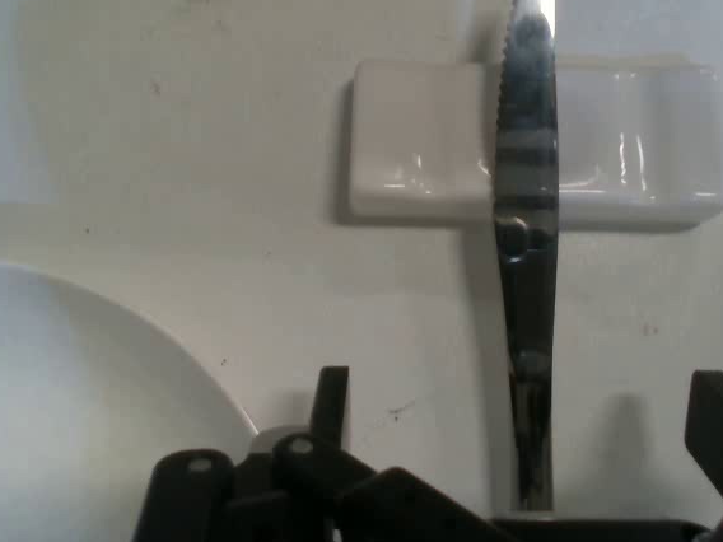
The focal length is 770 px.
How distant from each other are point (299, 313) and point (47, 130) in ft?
0.30

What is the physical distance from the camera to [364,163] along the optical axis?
206 millimetres

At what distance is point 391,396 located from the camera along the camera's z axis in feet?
0.71

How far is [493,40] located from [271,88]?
68 mm

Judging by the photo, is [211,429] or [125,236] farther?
[125,236]

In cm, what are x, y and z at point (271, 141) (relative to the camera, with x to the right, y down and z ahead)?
(-2.6, -3.8, 22.6)

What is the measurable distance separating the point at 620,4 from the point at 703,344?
0.10m

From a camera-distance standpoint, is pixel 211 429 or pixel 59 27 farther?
pixel 59 27

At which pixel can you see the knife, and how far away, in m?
[527,277], 0.209 m

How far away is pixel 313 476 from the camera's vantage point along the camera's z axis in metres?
0.12

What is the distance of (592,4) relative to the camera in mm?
233

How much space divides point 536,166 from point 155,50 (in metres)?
0.12

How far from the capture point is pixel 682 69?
0.703 feet

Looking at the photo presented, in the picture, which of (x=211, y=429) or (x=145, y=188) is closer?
(x=211, y=429)

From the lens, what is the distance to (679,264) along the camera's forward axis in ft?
0.73

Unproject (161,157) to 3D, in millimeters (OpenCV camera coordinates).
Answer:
(-58, -33, 226)

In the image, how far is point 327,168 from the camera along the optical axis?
22.5 centimetres

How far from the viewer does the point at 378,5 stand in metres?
0.23
